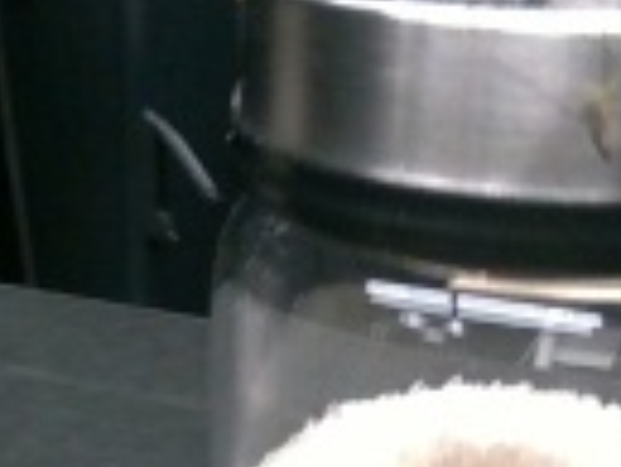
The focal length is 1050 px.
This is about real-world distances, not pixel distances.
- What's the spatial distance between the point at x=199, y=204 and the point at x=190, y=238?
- 0.06 m
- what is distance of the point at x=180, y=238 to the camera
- 1.84 m
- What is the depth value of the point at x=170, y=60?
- 1.77 m
